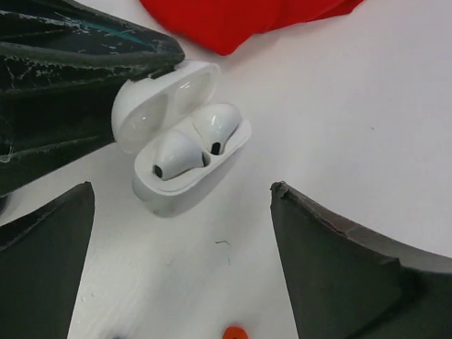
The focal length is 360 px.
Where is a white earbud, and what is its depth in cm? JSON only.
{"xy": [216, 122], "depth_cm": 10.7}
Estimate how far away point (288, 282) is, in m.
0.127
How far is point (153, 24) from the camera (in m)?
0.302
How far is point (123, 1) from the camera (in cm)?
30.7
